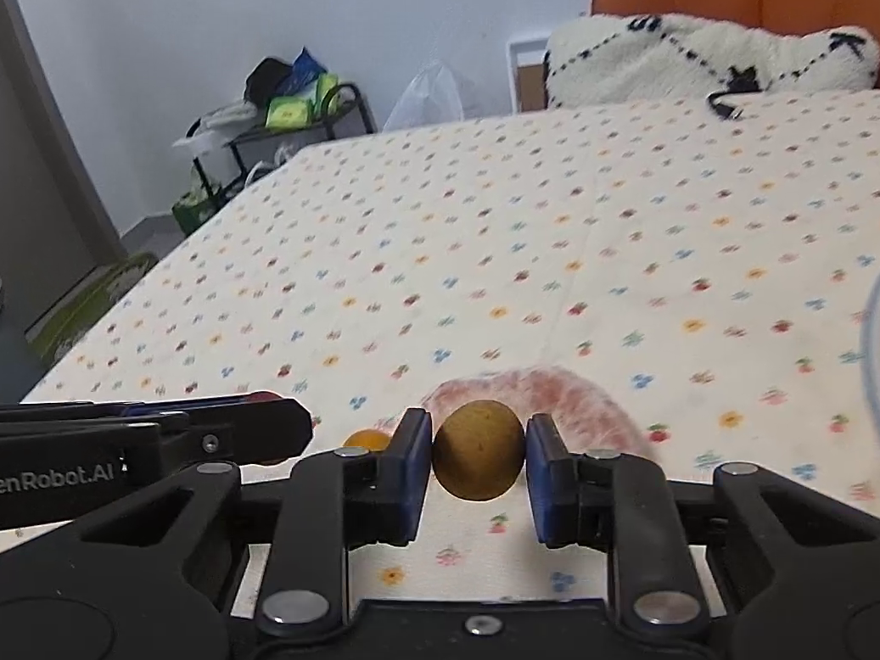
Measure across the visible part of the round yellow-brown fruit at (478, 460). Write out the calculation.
Physical span ~ 2.1 cm
Opposite edges: (478, 400), (478, 501)
Span in pixels = 501 - 400 = 101 px
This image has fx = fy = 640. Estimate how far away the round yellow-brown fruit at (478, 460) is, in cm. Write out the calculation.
Distance from the camera = focal length * physical span / span in pixels = 640 * 2.1 / 101 = 13.3 cm
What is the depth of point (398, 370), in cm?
27.9
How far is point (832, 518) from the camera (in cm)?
7.1
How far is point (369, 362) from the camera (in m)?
0.29
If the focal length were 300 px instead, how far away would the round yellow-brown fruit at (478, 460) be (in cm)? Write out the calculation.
Distance from the camera = focal length * physical span / span in pixels = 300 * 2.1 / 101 = 6.2 cm
